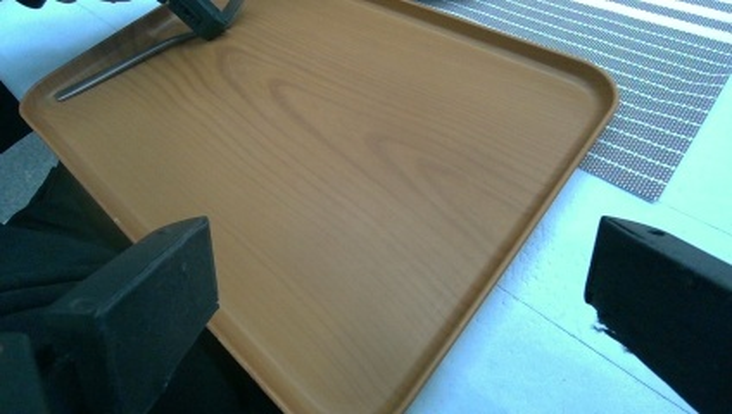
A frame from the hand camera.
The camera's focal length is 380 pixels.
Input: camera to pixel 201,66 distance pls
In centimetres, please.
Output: I'd say 30.8 centimetres.
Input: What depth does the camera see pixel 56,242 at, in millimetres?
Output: 251 millimetres or so.
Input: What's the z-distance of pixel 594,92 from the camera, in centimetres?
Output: The camera is 23.5 centimetres from pixel 594,92.
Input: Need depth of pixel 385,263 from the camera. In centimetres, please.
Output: About 19.6 centimetres.
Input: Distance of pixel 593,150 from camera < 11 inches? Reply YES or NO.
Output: YES.
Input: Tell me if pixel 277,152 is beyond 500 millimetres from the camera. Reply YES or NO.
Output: NO.
